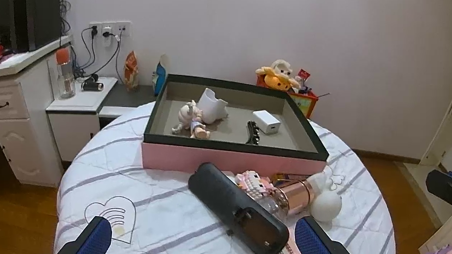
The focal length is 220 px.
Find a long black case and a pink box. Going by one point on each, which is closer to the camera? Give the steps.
Long black case: at (235, 208), depth ~ 24.8 cm
Pink box: at (232, 159), depth ~ 31.1 cm
Depths: 24.8 < 31.1
Closer: long black case
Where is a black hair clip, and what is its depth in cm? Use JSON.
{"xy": [252, 133], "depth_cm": 40.1}
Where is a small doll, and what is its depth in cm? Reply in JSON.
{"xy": [195, 122], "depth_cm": 36.5}
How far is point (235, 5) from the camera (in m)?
1.015
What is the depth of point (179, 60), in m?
1.215
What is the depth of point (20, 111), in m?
0.742
